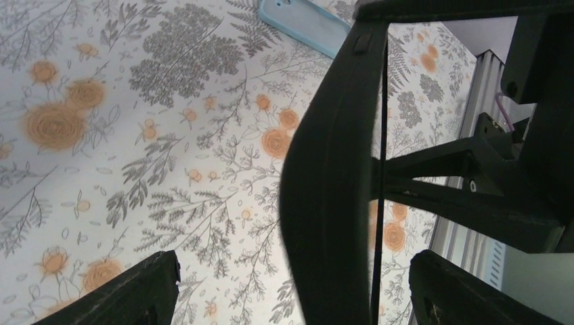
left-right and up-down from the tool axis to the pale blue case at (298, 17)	0.7 cm to the right; 8.3 cm up
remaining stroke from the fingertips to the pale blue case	41.8 cm
